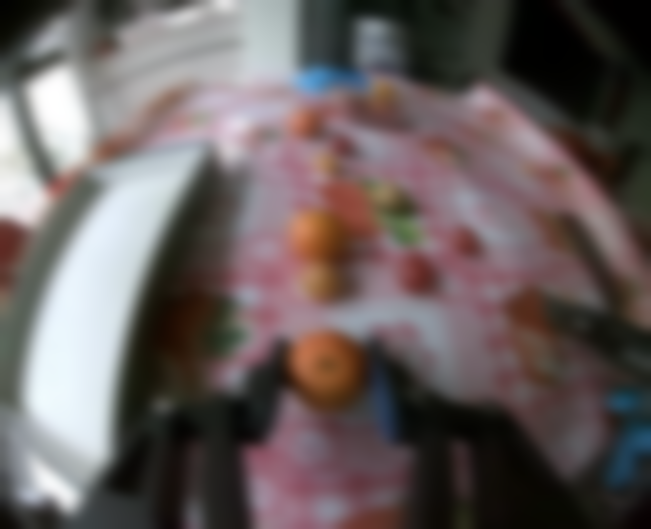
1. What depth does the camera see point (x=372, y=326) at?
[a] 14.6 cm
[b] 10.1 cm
[a] 14.6 cm
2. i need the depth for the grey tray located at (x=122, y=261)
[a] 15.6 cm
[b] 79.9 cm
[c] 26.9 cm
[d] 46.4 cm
[a] 15.6 cm
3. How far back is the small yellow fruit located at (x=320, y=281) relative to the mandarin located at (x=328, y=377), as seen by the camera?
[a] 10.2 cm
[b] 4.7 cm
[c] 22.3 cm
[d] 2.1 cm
[b] 4.7 cm
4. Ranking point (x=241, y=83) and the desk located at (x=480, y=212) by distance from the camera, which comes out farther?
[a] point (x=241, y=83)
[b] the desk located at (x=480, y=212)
[a] point (x=241, y=83)
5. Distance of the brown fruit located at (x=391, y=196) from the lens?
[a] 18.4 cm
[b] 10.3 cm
[a] 18.4 cm
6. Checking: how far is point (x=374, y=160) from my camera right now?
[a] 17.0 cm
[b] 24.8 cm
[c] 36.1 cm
[b] 24.8 cm
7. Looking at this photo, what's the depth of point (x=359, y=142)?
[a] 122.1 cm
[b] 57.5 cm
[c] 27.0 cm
[c] 27.0 cm
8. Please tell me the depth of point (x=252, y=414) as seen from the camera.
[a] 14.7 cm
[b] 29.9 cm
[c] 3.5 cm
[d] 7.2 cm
[d] 7.2 cm
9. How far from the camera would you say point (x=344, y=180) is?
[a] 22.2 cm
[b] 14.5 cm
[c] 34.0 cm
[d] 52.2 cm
[a] 22.2 cm
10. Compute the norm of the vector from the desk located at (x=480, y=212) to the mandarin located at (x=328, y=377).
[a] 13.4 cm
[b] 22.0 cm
[b] 22.0 cm
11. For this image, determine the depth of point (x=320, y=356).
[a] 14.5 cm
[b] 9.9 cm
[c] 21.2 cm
[b] 9.9 cm
